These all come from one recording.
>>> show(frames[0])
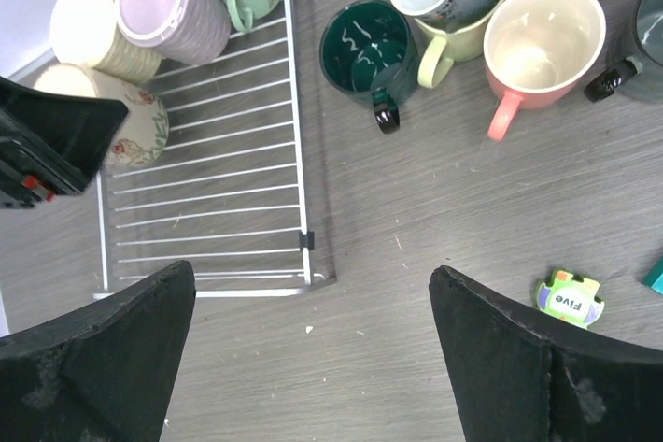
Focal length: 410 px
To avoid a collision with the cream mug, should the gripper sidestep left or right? left
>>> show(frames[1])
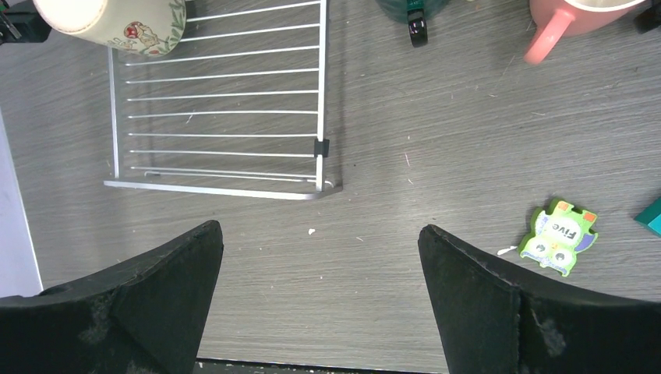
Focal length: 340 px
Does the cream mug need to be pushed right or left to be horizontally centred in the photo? right
